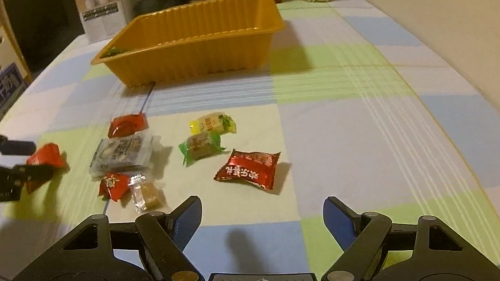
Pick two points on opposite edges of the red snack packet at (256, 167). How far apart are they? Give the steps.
Physical size ≈ 4.0 cm
Endpoints: (226, 162), (274, 171)
Apparent size = √((274 - 226)² + (171 - 162)²) = 49 px
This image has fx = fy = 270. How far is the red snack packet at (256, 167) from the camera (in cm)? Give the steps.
Depth = focal length × physical size / apparent size = 270 × 4.0 / 49 = 22.0 cm
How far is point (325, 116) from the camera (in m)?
0.269
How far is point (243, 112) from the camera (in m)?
0.287
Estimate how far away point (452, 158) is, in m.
0.210
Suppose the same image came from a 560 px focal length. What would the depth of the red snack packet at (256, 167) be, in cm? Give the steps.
Depth = focal length × physical size / apparent size = 560 × 4.0 / 49 = 45.7 cm
